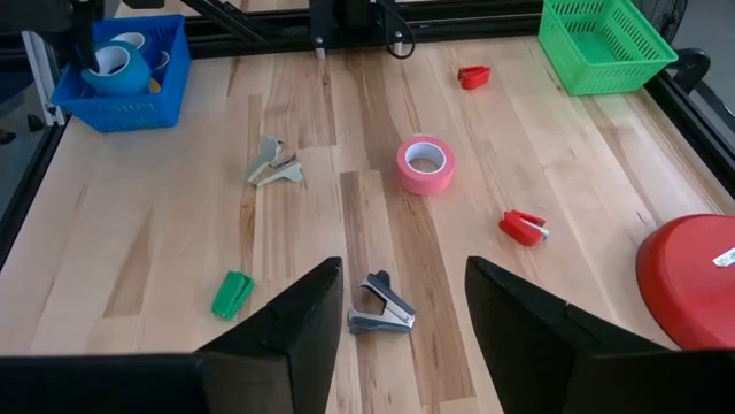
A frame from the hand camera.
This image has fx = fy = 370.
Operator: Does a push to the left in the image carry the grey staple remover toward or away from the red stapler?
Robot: Away from.
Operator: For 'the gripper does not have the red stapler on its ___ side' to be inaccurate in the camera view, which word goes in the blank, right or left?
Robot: Right.
